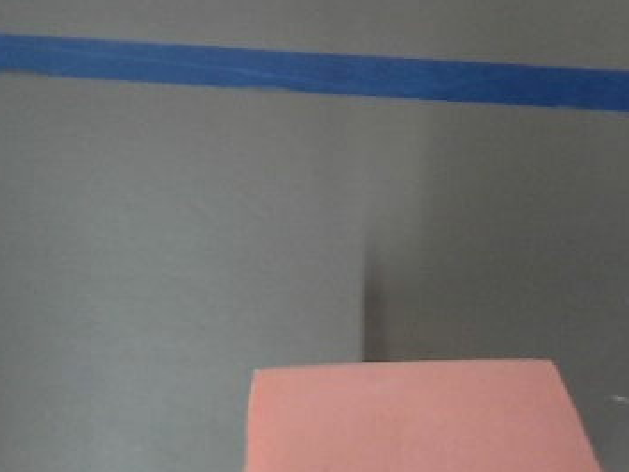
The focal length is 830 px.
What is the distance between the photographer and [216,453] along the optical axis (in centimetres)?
22.6

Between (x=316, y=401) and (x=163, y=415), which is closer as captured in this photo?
(x=316, y=401)

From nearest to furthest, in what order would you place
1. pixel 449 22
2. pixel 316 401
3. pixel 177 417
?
pixel 316 401 < pixel 449 22 < pixel 177 417

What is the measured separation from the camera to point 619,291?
0.21 m

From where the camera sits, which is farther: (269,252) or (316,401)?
(269,252)

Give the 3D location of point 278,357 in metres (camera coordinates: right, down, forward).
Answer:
(-0.009, 0.032, 0.221)

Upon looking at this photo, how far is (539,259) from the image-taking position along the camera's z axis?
0.688 feet

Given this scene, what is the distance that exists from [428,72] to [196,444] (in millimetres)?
117

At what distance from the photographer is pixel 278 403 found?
15.6 centimetres

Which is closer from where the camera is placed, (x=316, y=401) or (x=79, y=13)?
(x=316, y=401)

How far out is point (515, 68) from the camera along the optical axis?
203 millimetres

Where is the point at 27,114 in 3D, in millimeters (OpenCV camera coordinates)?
(-74, -32, 218)

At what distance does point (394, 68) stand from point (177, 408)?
10.7cm

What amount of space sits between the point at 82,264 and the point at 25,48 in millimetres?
58

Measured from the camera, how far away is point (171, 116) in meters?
0.21

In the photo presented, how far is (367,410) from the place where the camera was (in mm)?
154

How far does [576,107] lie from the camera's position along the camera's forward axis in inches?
8.01

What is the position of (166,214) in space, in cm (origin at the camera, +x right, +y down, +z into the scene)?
(-3.9, -0.6, 21.8)

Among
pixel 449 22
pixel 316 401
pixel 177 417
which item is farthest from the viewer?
pixel 177 417

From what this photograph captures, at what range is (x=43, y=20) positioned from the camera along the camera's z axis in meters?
0.21

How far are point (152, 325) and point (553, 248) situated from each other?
0.11 m

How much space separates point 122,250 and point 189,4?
2.60 inches

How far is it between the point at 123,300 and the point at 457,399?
0.337 feet
